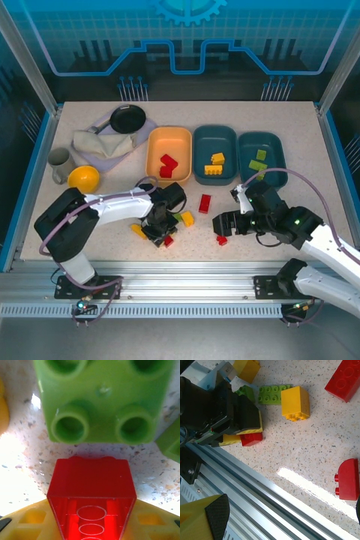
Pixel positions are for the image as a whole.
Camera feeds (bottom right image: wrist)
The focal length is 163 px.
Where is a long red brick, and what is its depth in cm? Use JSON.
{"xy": [350, 372], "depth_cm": 20.1}
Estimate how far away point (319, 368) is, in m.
0.25
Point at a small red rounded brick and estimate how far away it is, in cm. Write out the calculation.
Position in the image: (348, 479)
Opposite edges: (345, 459), (347, 500)
Apparent size = √((347 - 345)² + (500 - 459)²) = 41 px
True size ≈ 4.6 cm
Depth = focal length · true size / apparent size = 163 · 4.6 / 41 = 18.3 cm
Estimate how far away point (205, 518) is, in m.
0.07
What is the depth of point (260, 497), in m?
0.30
